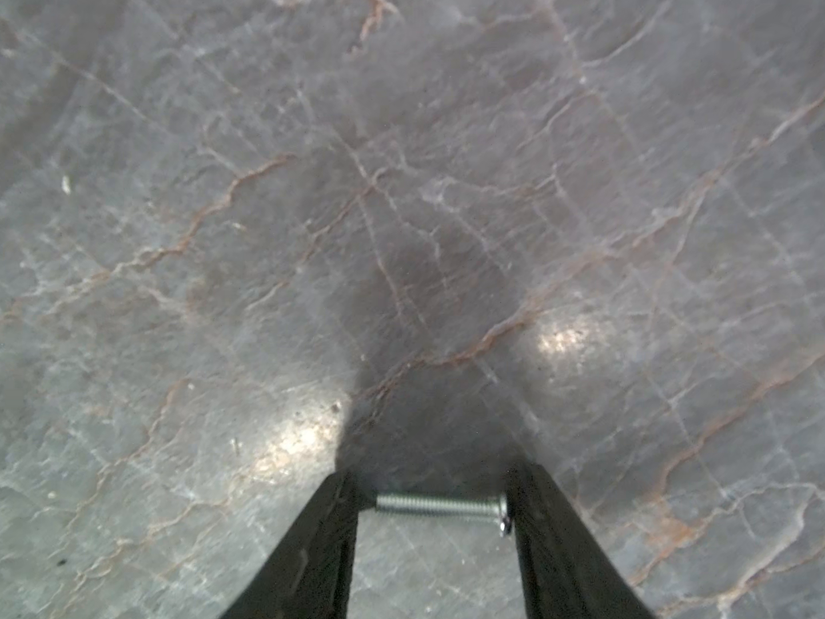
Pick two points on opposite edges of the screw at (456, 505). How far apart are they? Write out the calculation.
True size ≈ 3.0 cm
Edge pixels: (395, 493), (510, 516)
Size in pixels = √((510 − 395)² + (516 − 493)²) = 117 px
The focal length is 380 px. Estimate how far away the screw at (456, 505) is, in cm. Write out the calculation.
Distance = focal length × true size / size in pixels = 380 × 3.0 / 117 = 9.7 cm
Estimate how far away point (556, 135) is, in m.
0.078
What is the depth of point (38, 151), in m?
0.079
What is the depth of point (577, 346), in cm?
8.8
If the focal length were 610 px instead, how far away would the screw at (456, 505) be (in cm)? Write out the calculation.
Distance = focal length × true size / size in pixels = 610 × 3.0 / 117 = 15.6 cm
